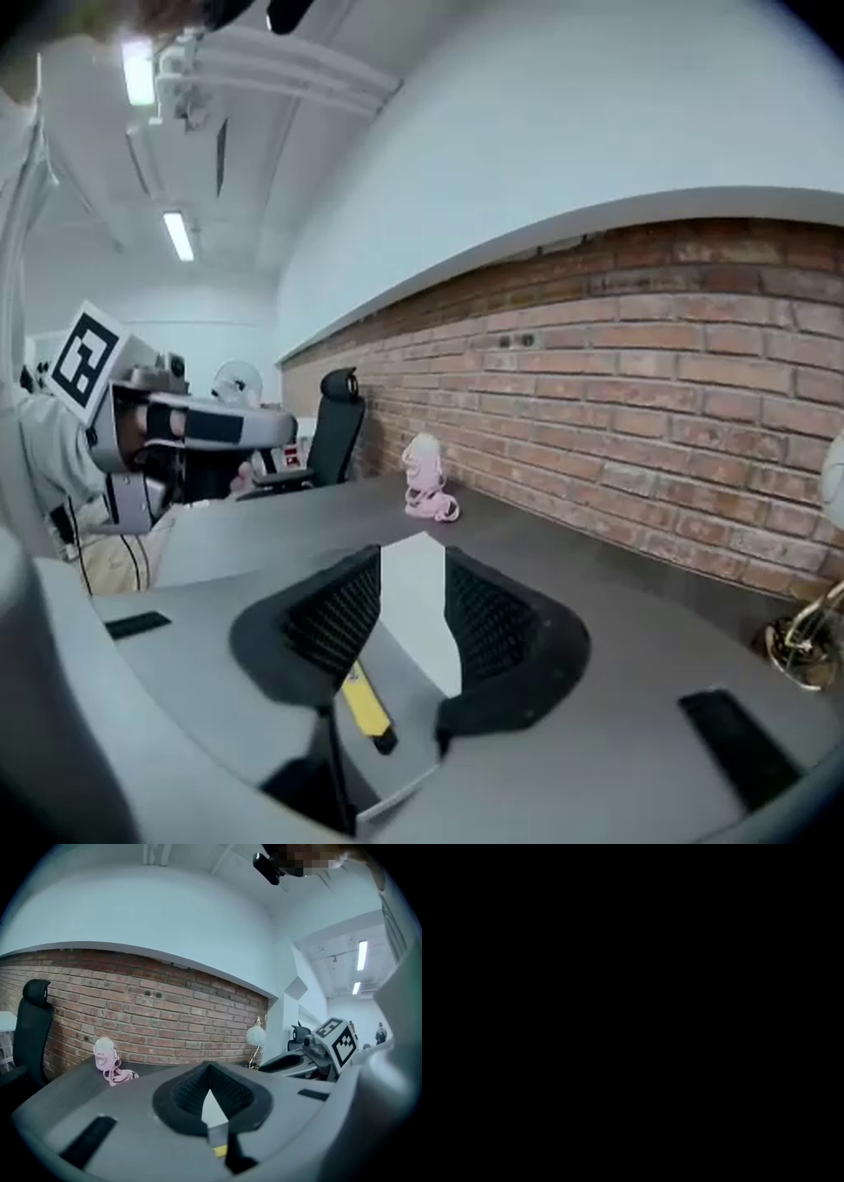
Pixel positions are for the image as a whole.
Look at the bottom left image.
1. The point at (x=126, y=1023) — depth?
49.6 cm.
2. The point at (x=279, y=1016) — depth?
90.6 cm.
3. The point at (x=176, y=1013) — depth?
63.0 cm.
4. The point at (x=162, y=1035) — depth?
58.4 cm.
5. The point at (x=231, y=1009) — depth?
81.8 cm.
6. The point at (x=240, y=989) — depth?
86.8 cm.
